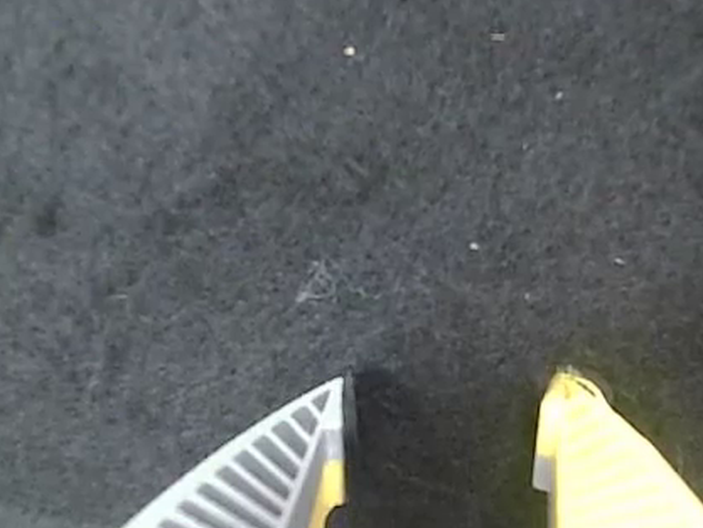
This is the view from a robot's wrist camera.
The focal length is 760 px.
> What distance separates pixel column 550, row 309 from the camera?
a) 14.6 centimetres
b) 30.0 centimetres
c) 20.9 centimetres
a)
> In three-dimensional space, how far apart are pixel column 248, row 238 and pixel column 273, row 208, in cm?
0.8 centimetres
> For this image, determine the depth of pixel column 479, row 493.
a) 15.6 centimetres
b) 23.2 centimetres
a)
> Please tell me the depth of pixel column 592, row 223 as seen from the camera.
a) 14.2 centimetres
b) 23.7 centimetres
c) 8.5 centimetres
a)
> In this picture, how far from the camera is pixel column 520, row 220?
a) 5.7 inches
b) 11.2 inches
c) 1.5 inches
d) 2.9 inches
a)
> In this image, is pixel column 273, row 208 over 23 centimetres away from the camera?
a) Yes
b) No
b)
